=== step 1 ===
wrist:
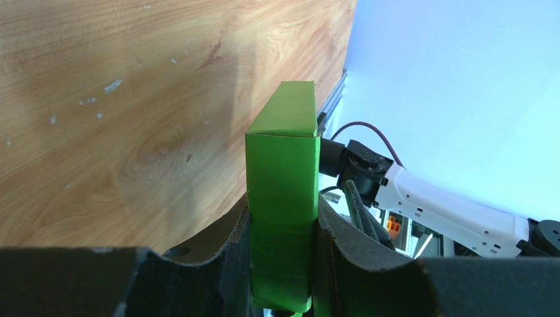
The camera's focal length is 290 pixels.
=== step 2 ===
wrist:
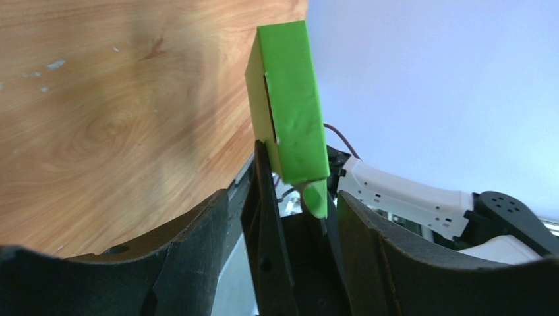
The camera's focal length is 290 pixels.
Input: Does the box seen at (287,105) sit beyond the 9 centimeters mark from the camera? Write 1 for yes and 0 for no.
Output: 1
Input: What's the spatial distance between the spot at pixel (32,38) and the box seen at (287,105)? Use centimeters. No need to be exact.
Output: 12
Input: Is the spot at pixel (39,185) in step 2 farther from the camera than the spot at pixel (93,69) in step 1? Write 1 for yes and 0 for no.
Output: 1
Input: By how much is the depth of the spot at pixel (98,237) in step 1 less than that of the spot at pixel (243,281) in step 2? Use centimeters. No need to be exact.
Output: 36
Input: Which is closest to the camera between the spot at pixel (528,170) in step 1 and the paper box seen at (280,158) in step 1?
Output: paper box seen at (280,158) in step 1
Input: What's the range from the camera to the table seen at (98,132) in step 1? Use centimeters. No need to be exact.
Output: 12
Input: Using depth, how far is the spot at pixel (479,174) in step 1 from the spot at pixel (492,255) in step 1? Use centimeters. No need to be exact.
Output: 43
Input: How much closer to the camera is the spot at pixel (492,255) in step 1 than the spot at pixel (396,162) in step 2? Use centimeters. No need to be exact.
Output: 43
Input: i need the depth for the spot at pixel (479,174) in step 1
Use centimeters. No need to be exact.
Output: 74
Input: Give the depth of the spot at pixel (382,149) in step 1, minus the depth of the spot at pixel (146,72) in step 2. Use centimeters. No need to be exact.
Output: 61
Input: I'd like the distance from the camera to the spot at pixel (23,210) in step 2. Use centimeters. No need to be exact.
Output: 14
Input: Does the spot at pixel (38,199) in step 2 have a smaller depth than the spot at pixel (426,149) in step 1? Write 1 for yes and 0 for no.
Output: 1
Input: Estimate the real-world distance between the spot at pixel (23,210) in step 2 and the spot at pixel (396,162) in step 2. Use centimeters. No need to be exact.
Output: 82
